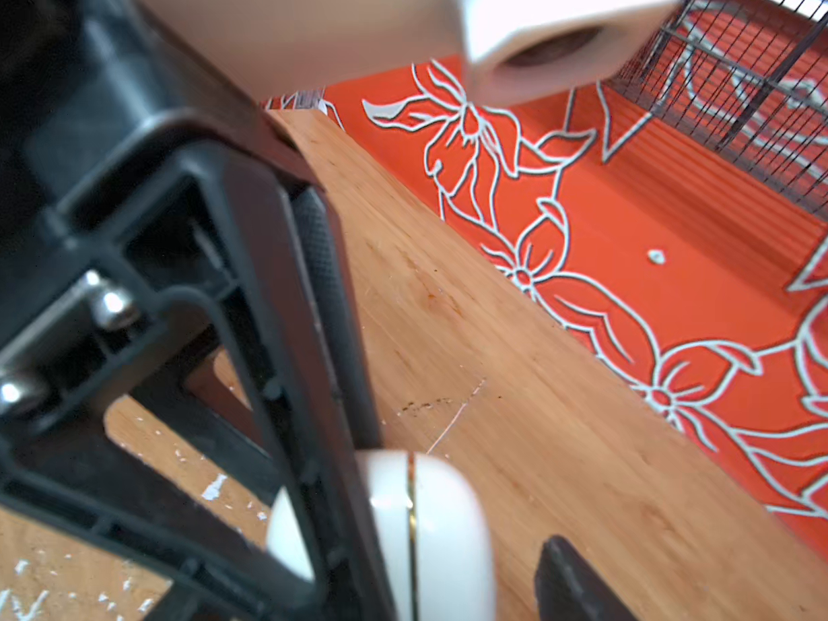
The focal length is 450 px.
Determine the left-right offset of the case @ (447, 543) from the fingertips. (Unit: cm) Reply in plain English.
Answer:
To be in line with the case @ (447, 543), the fingertips should slide 1.2 cm right.
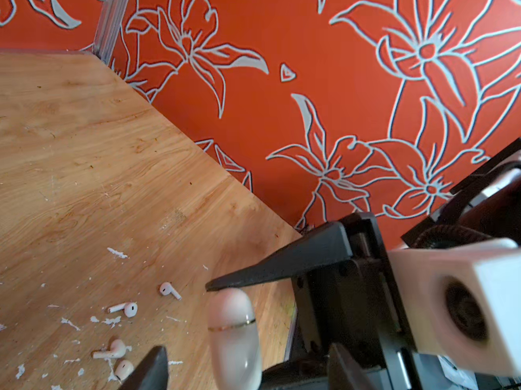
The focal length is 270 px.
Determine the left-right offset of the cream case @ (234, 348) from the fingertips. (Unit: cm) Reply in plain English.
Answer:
To be in line with the cream case, the fingertips should slide 0.4 cm left.
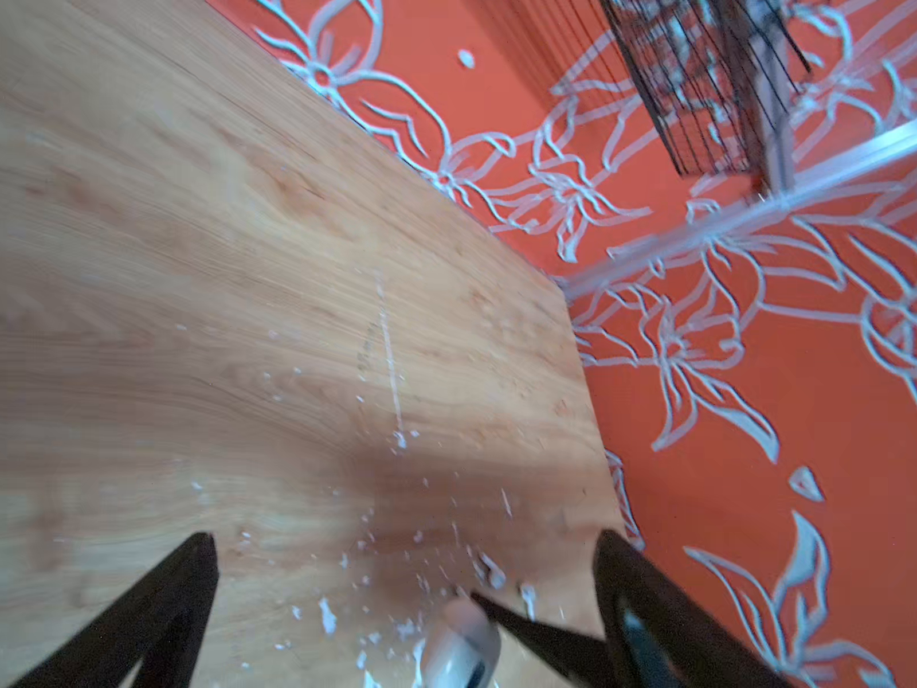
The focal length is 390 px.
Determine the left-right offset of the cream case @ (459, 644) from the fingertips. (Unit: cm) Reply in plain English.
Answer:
To be in line with the cream case, the fingertips should slide 3.1 cm right.
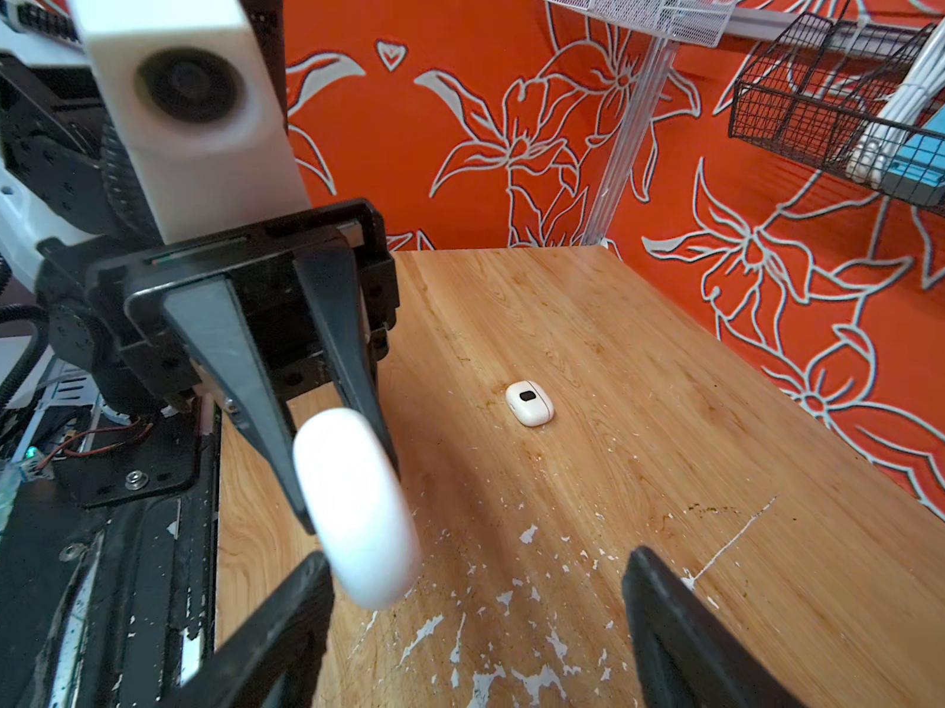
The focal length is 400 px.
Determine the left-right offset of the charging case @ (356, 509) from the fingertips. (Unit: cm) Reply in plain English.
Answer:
To be in line with the charging case, the fingertips should slide 2.8 cm left.
